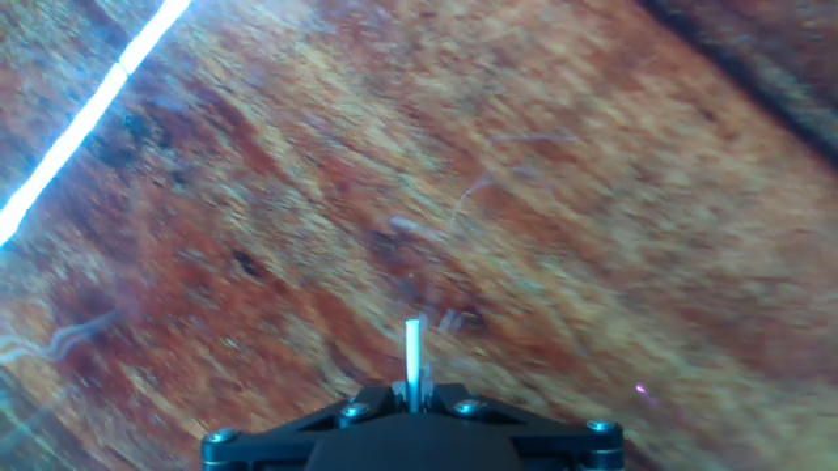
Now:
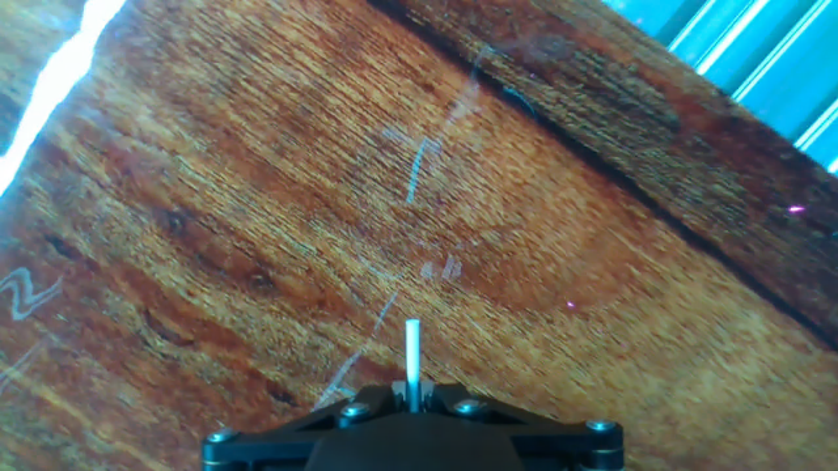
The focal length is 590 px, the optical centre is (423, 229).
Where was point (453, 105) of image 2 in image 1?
[737, 136]
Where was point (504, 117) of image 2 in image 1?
[796, 153]
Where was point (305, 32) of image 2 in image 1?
[576, 47]
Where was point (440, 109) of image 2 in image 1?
[721, 139]
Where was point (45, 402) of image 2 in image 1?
[193, 442]
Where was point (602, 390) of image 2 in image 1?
out of view
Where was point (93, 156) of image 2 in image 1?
[308, 168]
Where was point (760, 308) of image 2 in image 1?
out of view
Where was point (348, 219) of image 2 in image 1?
[587, 256]
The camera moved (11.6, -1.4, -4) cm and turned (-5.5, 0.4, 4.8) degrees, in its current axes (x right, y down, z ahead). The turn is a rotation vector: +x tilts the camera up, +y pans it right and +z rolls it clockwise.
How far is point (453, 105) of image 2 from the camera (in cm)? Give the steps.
In image 1: (737, 136)
Lens distortion: small
With the camera's turn undone = (737, 136) rotated by (5.5, -0.4, -4.8) degrees = (727, 51)
Shift in x = 727 - 453 = 274 px
Pixels from centre = 727 - 423 = 304 px
Depth = (focal length · move right - pixels from centre · move ahead) / shift = (590 · 11.6 - 304 · (-4)) / 274 = (6844 - (-1216)) / 274 = 8060 / 274 = 29.4 cm
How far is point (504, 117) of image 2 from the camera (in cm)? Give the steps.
In image 1: (796, 153)
Lens distortion: small
With the camera's turn undone = (796, 153) rotated by (5.5, -0.4, -4.8) degrees = (787, 64)
Shift in x = 787 - 504 = 283 px
Pixels from centre = 787 - 423 = 364 px
Depth = (focal length · move right - pixels from centre · move ahead) / shift = (590 · 11.6 - 364 · (-4)) / 283 = (6844 - (-1456)) / 283 = 8300 / 283 = 29.3 cm
